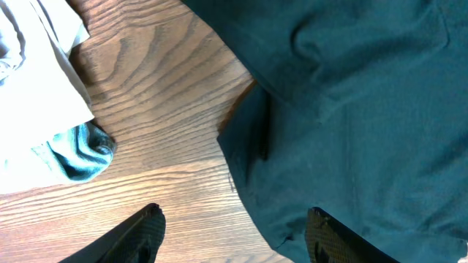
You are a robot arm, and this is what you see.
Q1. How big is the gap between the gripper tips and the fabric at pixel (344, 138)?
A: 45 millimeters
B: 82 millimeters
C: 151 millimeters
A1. C

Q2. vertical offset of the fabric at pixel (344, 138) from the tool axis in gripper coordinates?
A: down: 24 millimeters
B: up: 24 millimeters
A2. A

